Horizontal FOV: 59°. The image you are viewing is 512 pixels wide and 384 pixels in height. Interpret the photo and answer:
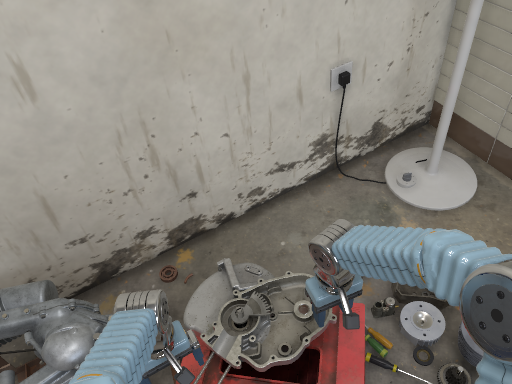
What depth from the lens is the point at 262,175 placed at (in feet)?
5.19

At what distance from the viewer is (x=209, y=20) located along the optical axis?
1.12 metres

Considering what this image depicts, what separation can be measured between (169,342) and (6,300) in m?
0.63

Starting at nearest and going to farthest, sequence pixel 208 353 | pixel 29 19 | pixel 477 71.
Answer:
pixel 29 19 < pixel 208 353 < pixel 477 71

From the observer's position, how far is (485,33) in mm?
1488

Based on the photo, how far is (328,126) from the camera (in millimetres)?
1599

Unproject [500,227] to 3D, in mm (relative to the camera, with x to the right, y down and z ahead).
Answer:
(818, 119, 1510)

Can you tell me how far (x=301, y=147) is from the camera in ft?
5.23

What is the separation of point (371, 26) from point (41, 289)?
121.6cm

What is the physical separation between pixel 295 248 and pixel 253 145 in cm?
37.6

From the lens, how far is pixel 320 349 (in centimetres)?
107.4

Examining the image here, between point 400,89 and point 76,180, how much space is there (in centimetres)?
117.3

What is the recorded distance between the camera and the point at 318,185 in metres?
1.72

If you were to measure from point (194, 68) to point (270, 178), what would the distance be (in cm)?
55.1

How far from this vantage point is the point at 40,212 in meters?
1.22

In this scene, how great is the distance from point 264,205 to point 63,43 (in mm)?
908

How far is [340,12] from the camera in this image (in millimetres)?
1316

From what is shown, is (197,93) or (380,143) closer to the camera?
(197,93)

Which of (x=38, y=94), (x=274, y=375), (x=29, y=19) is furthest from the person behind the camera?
(x=274, y=375)

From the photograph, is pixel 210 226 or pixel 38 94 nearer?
pixel 38 94

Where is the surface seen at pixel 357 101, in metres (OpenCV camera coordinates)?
(0.359, -0.320, 1.595)

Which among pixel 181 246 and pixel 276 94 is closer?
pixel 276 94

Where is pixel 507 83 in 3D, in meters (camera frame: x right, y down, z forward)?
(0.833, -0.359, 1.495)
